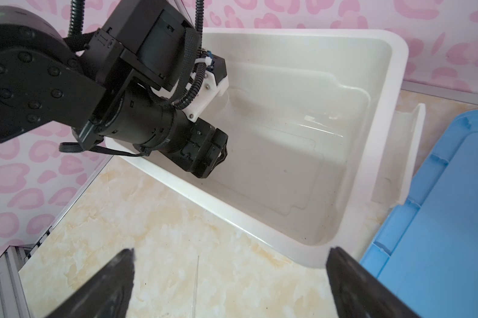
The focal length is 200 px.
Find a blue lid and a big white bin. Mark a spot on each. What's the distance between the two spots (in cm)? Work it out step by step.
Blue lid: at (444, 253), depth ≈ 24.1 cm
Big white bin: at (303, 111), depth ≈ 35.4 cm
Gap across the image ≈ 21.5 cm
Depth gap = 35.4 - 24.1 = 11.3 cm
Distance = √(gap across the image² + depth gap²) = √(21.5² + 11.3²) = 24.3 cm
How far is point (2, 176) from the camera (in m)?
0.455
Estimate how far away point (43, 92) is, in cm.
12.8
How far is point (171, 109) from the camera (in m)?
0.234
